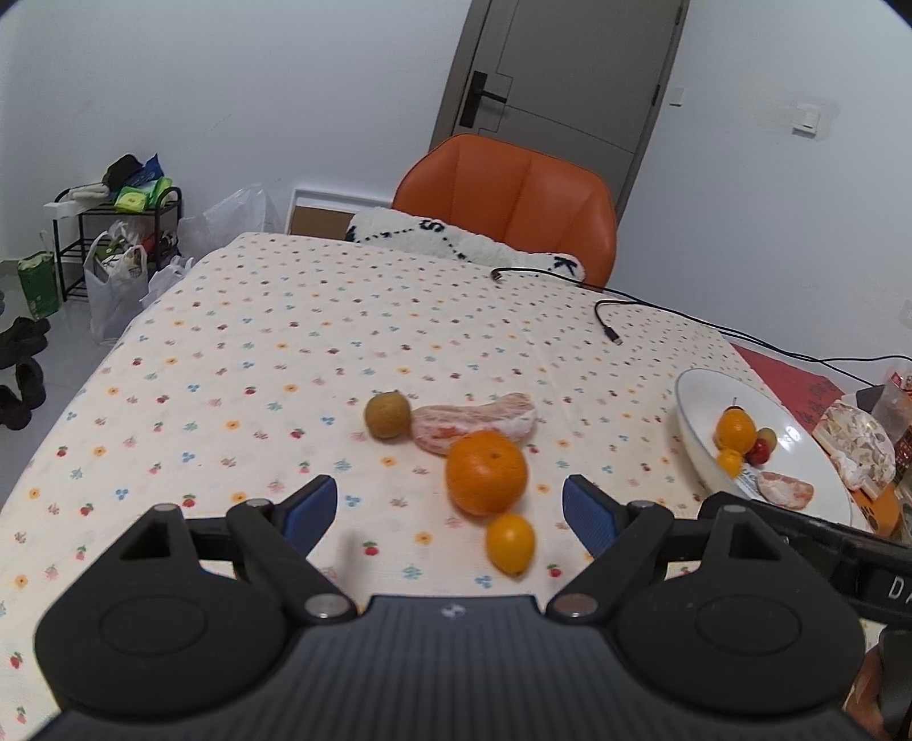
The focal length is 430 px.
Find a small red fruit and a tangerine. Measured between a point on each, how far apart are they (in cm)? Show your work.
Small red fruit: at (758, 454), depth ≈ 28.5 cm
Tangerine: at (485, 469), depth ≈ 18.9 cm
Gap across the image ≈ 24.2 cm
Depth gap = 28.5 − 18.9 = 9.6 cm
Total distance = √(gap across the image² + depth gap²) = √(24.2² + 9.6²) = 26.0 cm
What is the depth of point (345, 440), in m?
0.22
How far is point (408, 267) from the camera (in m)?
0.45
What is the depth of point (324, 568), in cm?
16.0
